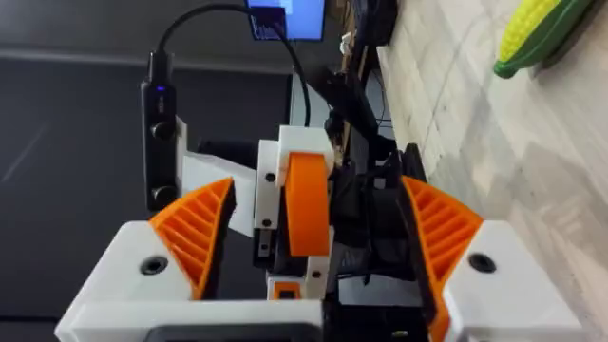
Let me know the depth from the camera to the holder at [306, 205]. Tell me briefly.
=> It's about 18cm away.
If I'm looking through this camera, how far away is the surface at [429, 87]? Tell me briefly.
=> It's about 44cm away.
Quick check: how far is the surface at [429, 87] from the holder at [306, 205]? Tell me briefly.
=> Best guess: 33cm.
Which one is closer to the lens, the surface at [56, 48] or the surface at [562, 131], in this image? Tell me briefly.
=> Looks like the surface at [562, 131].
